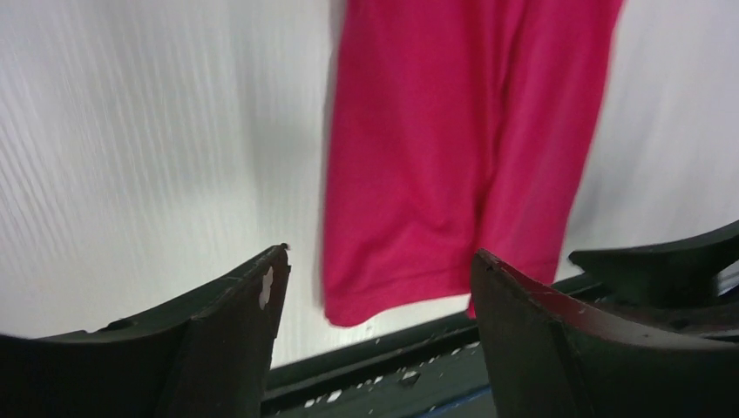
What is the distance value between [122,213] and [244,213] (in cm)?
5.4

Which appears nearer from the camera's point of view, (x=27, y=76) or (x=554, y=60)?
(x=27, y=76)

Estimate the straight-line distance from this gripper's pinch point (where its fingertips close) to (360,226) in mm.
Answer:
75

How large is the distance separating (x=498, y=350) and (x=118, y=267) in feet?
0.577

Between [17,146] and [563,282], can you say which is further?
[563,282]

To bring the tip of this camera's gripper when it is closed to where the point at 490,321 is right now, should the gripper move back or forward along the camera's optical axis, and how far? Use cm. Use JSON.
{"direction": "back", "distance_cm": 2.8}

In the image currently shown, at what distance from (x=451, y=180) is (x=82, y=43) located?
0.194 m

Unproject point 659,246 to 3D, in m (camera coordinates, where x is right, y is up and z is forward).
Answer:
(0.213, -0.029, 0.280)

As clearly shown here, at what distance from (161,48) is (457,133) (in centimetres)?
15.8

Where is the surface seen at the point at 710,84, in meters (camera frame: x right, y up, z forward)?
(0.294, 0.110, 0.326)

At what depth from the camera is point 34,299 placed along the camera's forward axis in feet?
0.559

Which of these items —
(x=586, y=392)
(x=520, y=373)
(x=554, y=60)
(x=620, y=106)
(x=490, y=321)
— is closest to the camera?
(x=586, y=392)

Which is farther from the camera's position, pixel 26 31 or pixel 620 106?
pixel 620 106

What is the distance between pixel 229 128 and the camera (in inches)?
6.99

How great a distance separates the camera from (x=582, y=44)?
24.0cm

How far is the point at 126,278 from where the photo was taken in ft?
0.604

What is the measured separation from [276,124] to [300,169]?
0.027 m

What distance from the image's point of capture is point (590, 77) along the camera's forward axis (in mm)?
258

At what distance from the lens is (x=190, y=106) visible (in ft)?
0.548

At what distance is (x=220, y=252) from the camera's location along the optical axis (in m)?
0.200

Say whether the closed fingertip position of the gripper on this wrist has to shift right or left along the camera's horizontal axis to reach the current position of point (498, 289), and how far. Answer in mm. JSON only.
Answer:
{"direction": "right", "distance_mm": 37}

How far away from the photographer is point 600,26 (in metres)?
0.244

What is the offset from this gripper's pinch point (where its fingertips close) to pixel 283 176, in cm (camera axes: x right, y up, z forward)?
(-4.8, 3.6, 4.8)

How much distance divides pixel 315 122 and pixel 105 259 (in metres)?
0.120

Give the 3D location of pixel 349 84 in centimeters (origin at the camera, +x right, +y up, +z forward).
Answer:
(-1.3, 6.3, 19.0)

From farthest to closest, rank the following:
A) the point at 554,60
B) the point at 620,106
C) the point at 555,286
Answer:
1. the point at 555,286
2. the point at 620,106
3. the point at 554,60

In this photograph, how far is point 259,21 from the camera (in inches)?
6.52
